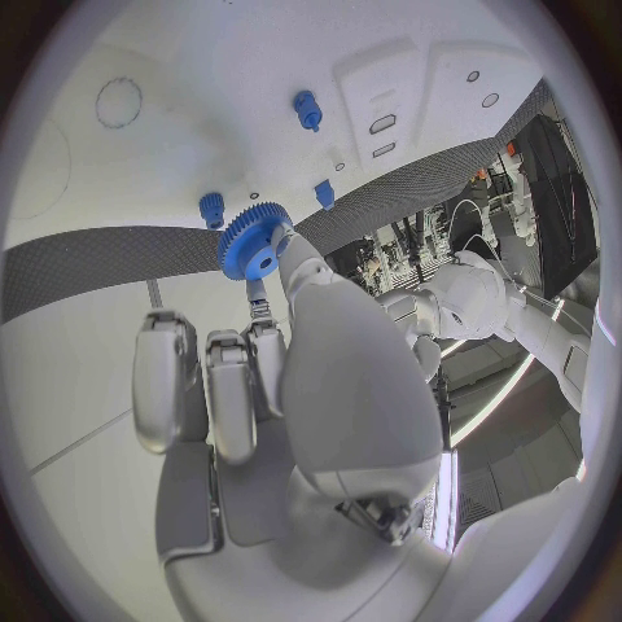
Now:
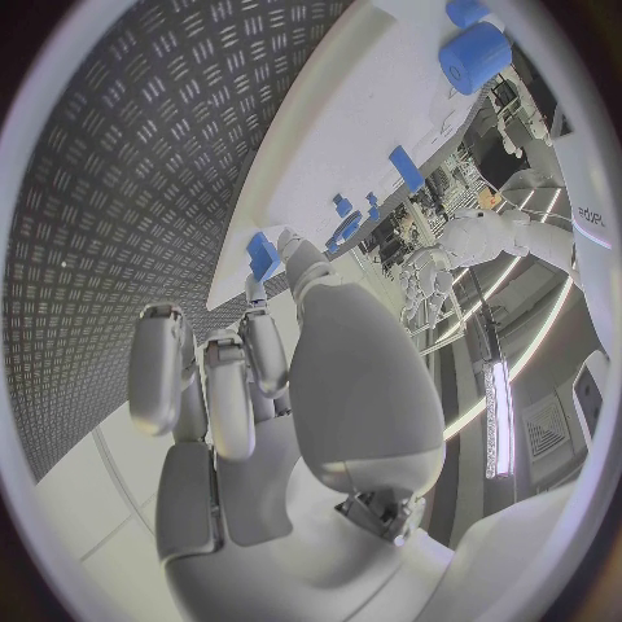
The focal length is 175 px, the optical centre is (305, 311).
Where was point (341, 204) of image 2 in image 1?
moved
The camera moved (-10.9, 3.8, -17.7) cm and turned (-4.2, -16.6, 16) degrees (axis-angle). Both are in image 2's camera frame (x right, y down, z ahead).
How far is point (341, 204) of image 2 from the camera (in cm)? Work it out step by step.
Match in image 1: it moved, so can't triangulate
Depth by eye ≈ 13.6 cm
